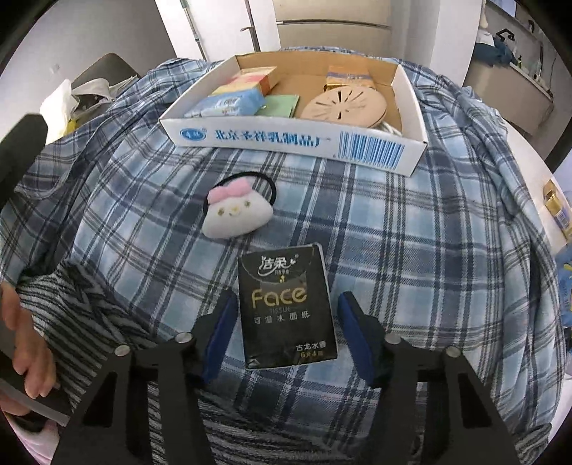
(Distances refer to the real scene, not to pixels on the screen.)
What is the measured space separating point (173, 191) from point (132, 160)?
0.326 feet

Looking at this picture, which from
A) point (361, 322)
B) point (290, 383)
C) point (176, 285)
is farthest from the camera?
point (176, 285)

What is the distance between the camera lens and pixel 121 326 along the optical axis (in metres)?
0.12

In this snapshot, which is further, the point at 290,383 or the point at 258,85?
the point at 258,85

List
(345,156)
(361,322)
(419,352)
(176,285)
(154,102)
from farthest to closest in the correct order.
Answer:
(154,102) → (345,156) → (176,285) → (361,322) → (419,352)

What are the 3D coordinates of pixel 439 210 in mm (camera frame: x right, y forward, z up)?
(124, 144, 22)

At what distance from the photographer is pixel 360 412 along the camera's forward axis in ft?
0.31

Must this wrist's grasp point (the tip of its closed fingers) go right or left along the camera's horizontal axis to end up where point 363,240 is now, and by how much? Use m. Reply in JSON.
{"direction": "right", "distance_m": 0.051}

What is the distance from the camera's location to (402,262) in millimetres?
131

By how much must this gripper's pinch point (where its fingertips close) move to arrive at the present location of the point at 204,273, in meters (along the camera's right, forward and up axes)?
(-0.057, 0.015, 0.012)

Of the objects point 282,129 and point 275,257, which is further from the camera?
point 282,129

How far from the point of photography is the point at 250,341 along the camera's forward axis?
0.326 feet

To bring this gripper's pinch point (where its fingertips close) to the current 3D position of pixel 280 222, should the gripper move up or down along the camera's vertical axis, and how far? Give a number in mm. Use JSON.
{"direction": "up", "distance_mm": 48}

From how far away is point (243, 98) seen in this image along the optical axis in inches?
6.65

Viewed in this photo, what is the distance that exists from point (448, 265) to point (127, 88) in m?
0.68

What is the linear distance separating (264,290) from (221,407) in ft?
0.23

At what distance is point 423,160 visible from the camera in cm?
16.7

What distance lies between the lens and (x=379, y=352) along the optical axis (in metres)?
0.07

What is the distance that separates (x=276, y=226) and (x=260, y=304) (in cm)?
6.3

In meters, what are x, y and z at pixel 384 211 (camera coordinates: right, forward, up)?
(0.072, 0.149, 0.020)

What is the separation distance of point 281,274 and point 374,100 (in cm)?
16.1

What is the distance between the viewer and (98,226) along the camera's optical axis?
0.17 metres

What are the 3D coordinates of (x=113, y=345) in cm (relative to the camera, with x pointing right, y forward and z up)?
(-11.4, 10.0, -7.1)

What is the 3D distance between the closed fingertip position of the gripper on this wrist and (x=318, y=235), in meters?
0.05

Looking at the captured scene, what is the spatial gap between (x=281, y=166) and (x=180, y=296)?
0.425 ft

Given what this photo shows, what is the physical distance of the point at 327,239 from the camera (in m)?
0.14

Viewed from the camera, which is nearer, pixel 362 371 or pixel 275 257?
pixel 362 371
